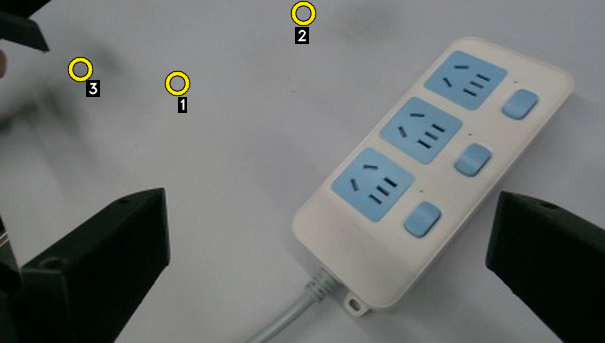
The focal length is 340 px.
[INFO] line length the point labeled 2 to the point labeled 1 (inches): 5.2
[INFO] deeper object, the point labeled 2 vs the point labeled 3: point labeled 3
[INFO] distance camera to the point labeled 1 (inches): 12.1
